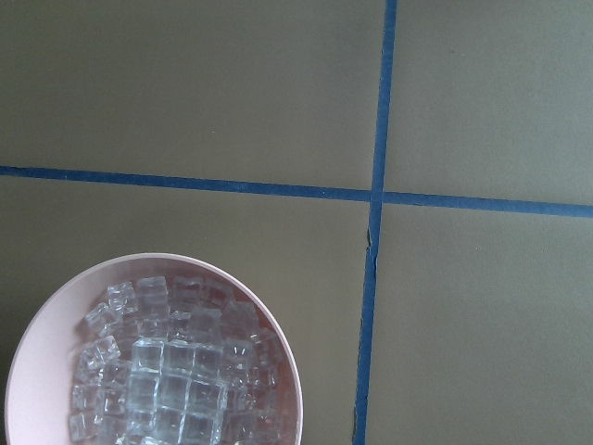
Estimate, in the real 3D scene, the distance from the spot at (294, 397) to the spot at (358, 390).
~4 inches
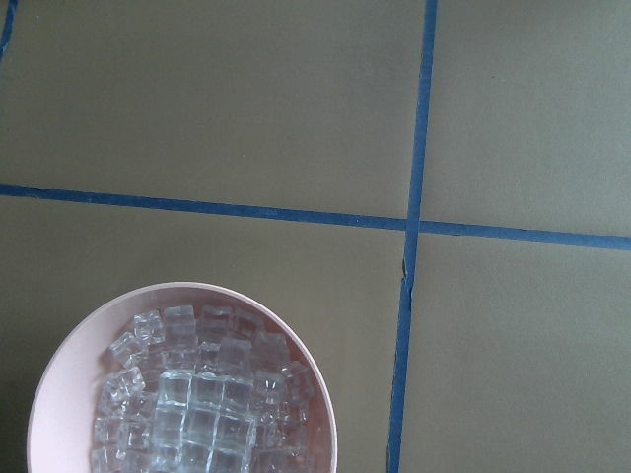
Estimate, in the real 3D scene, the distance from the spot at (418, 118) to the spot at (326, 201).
~4 inches
